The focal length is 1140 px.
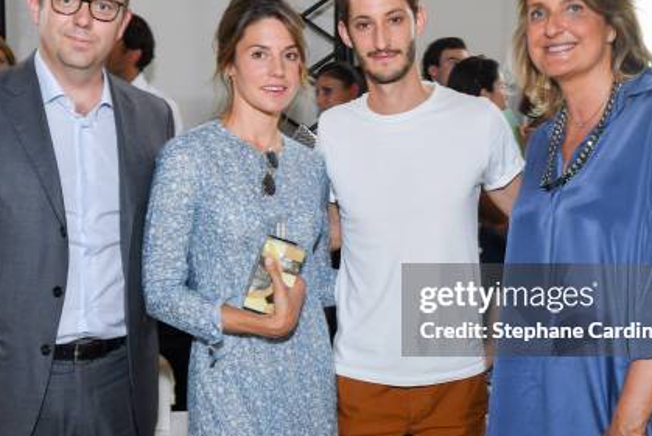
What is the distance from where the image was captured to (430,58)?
6.25 meters

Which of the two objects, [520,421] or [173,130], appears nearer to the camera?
[520,421]

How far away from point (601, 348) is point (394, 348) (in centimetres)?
56

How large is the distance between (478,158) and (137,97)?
2.59 feet

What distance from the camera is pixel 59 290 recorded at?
230 centimetres

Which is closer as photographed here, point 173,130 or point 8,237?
point 8,237

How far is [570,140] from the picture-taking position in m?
2.31

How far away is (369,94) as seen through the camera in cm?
275

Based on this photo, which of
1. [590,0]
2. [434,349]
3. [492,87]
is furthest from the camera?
[492,87]

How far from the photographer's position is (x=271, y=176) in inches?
95.5

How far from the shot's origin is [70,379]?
7.68 feet

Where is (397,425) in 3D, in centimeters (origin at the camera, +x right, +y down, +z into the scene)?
(17, 48, 264)

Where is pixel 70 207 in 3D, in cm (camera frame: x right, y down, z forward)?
(-53, -2, 235)

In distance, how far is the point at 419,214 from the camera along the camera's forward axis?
2.59m

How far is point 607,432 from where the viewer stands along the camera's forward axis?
7.11 ft

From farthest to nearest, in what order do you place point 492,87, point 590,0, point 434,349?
point 492,87 → point 434,349 → point 590,0

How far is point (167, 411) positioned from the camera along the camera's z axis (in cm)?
372

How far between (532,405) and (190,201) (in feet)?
2.62

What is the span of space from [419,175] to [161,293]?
0.68 metres

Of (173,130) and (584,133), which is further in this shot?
(173,130)

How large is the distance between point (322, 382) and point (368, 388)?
20 centimetres

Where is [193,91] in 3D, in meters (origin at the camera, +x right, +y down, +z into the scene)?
(-0.92, -0.88, 7.90)

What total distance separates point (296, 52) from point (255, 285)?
0.53 meters
